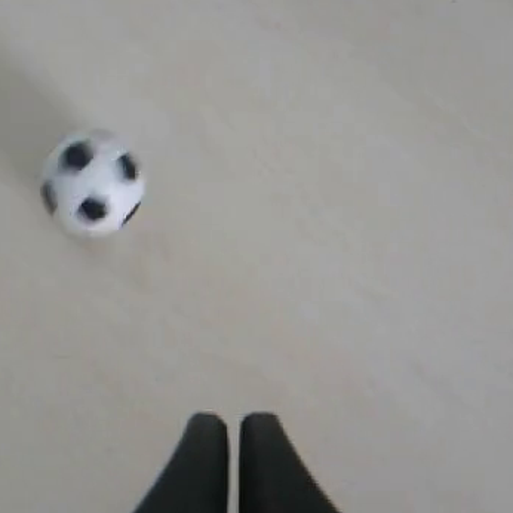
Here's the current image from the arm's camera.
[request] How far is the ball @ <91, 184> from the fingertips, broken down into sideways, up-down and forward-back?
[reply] left by 2.1 in; up by 0.4 in; forward by 6.1 in
